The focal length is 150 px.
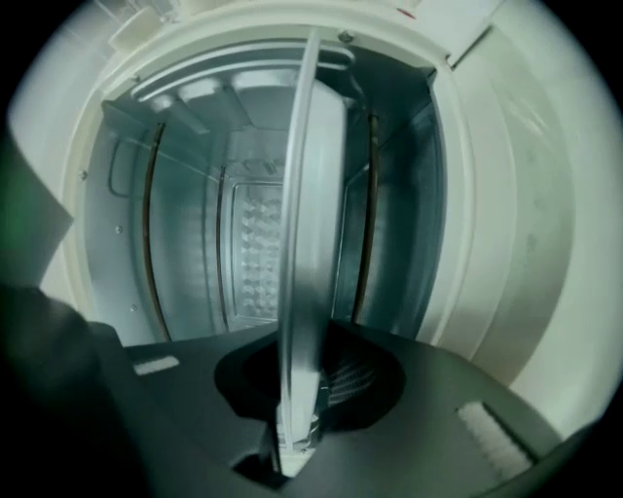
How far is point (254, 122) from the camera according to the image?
0.303 ft

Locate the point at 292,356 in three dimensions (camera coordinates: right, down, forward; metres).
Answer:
(-0.012, 0.060, 0.068)

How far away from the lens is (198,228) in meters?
0.182

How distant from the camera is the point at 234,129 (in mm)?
100

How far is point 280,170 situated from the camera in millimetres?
202

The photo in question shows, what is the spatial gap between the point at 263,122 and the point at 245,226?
7.94 inches

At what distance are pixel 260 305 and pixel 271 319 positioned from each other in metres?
0.041

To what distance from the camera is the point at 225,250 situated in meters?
0.258

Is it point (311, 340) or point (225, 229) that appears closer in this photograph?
point (311, 340)

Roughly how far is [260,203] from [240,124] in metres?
0.172

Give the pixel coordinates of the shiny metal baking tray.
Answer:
(309,195)

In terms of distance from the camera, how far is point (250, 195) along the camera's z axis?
25.3 centimetres

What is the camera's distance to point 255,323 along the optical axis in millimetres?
289

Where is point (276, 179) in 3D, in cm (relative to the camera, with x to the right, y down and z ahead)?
(-6.6, -11.8, 23.9)

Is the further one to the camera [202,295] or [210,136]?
[202,295]

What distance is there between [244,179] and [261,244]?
0.411 feet

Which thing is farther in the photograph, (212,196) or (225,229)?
(225,229)

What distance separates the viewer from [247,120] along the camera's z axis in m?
0.089
